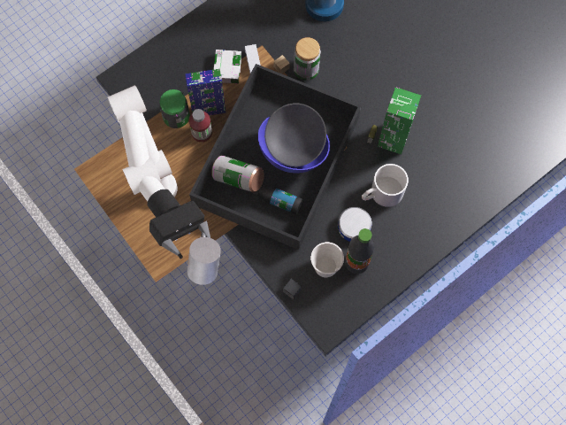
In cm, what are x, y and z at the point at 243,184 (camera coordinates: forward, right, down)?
(230.2, -9.8, -6.9)

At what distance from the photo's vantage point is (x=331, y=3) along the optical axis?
2510mm

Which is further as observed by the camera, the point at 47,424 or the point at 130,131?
the point at 47,424

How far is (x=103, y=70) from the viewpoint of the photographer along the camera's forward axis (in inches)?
139.53

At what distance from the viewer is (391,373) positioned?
10.414 ft

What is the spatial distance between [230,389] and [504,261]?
3.545 feet

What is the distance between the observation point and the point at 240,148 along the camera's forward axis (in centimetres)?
242.1

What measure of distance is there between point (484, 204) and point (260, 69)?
67.9cm

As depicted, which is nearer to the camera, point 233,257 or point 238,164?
point 238,164

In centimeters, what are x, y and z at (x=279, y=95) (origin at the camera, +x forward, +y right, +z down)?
(247.2, -0.8, -31.4)

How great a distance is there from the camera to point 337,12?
252.4cm

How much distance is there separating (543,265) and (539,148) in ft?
3.204

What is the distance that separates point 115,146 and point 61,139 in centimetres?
110.1

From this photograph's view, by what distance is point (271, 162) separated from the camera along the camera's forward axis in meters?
2.287

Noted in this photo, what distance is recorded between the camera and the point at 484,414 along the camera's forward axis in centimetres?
313.0

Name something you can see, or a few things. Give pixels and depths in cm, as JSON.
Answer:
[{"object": "block", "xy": [292, 289], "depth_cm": 226.8}]

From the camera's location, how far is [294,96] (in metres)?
2.471

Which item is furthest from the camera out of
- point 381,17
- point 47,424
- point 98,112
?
point 98,112
